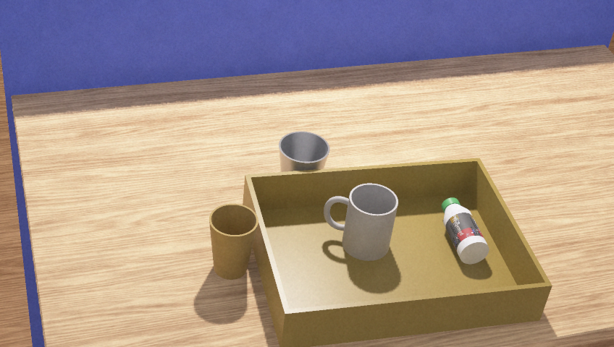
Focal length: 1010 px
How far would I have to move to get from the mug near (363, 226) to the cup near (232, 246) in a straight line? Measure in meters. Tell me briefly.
My estimate is 0.21 metres.
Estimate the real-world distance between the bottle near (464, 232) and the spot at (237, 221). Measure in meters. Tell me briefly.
It comes to 0.36 metres.
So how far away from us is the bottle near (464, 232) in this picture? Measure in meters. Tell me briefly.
Roughly 1.59 metres.
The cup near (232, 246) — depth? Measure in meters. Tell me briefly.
The cup near (232, 246) sits about 1.47 metres away.
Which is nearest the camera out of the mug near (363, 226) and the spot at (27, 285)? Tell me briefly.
The mug near (363, 226) sits closer.
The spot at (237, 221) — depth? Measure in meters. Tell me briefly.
About 1.52 metres.
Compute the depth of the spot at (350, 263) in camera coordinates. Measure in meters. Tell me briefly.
About 1.57 metres from the camera.
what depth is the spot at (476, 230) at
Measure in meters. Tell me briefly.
Its depth is about 1.59 metres.
